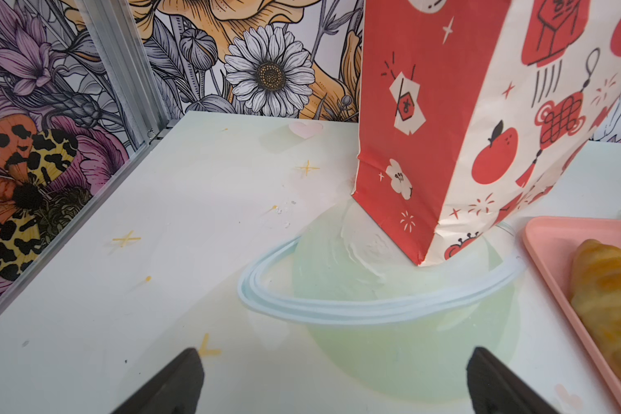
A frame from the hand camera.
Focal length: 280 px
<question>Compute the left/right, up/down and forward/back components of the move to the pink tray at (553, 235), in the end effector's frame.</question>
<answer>Right 21.6 cm / down 6.0 cm / forward 17.3 cm</answer>
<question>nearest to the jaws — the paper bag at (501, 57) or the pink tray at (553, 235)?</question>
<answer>The paper bag</answer>
